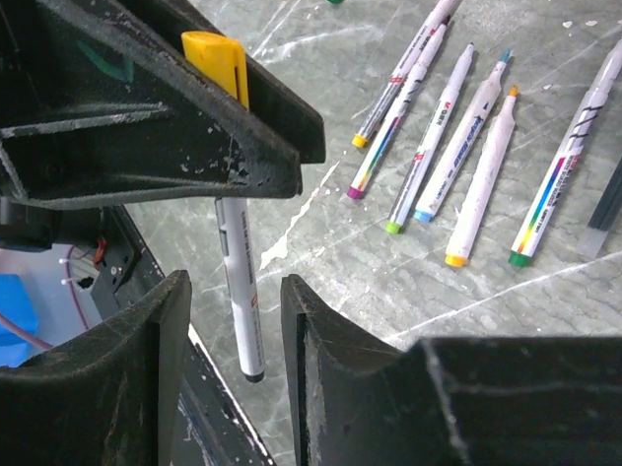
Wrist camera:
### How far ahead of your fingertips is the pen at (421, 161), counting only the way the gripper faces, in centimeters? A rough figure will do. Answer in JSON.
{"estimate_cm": 13}

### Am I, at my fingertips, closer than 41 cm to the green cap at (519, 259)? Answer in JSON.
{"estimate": true}

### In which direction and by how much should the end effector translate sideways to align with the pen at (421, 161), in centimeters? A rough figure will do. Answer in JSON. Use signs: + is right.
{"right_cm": 12}

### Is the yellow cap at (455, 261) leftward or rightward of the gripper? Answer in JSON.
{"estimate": "right"}

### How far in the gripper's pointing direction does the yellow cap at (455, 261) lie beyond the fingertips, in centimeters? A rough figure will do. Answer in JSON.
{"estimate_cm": 7}

